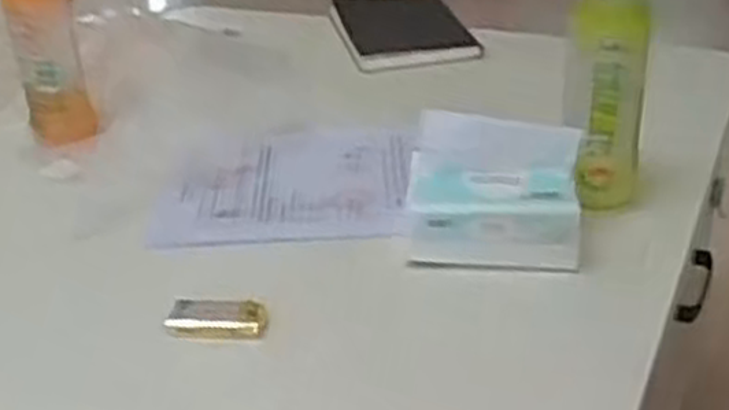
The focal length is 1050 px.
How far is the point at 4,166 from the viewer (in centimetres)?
99.0

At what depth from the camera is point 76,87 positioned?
978mm

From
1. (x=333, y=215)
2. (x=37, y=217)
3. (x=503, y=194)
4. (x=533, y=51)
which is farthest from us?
(x=533, y=51)

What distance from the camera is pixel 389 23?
1332 millimetres

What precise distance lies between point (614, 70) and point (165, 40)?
41.8 centimetres

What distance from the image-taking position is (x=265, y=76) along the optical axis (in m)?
1.028

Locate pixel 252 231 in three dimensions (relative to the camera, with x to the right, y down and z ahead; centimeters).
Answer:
(-9.3, 2.2, 87.3)

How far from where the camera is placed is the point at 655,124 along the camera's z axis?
3.191 ft

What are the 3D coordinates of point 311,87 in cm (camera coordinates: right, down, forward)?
(-5.2, -11.6, 105.1)

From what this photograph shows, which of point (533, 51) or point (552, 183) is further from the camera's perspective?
point (533, 51)

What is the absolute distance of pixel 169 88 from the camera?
99.6cm

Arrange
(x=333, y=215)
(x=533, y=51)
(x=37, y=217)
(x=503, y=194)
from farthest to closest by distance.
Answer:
(x=533, y=51), (x=37, y=217), (x=333, y=215), (x=503, y=194)

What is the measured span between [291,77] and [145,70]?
13.9 centimetres

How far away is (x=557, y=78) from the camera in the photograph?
3.834 feet

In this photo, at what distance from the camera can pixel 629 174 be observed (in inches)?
33.15

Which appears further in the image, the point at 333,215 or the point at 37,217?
the point at 37,217

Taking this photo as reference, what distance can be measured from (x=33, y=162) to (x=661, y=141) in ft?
1.915

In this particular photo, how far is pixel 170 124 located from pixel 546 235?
1.153 ft

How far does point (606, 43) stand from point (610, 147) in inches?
3.48

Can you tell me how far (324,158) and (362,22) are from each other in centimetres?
44.6

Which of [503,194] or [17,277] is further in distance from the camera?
[17,277]

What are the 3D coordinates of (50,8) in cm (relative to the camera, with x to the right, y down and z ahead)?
(-28.0, -17.4, 94.8)

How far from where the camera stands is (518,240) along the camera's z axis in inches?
30.63
